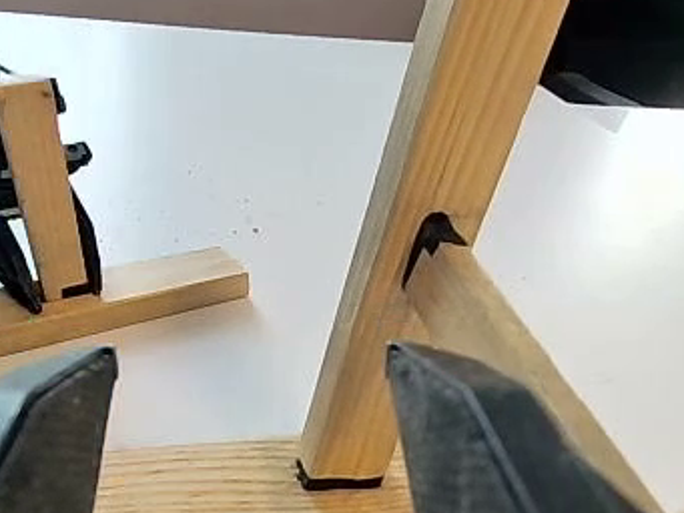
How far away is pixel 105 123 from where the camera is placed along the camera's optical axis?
510mm

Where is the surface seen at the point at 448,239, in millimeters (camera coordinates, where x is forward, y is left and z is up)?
(180, -30, 4)

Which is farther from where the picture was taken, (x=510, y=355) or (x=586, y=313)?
(x=586, y=313)

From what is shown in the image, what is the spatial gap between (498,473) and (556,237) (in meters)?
0.429

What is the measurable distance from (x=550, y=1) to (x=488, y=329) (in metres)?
0.090

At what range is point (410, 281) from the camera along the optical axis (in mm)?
190

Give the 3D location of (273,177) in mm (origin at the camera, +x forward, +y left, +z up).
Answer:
(479, 54, 61)

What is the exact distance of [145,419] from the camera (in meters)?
0.272

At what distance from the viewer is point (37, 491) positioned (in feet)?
0.217

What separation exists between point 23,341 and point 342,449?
0.574 ft

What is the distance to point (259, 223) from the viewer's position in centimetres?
42.3

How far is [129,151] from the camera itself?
1.566ft

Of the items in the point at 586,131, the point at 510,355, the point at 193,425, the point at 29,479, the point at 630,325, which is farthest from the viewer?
the point at 586,131

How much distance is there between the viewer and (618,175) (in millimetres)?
580

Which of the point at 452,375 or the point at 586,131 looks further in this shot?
the point at 586,131

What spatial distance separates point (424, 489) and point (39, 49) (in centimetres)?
66.9

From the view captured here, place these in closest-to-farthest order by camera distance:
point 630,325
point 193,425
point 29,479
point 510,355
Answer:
1. point 29,479
2. point 510,355
3. point 193,425
4. point 630,325

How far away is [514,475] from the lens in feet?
0.213

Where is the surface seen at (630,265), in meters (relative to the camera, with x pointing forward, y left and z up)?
(0.454, -0.200, -0.008)

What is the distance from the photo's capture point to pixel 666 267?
0.460 metres

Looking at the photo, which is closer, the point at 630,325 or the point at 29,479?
the point at 29,479

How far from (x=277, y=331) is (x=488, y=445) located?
10.84 inches
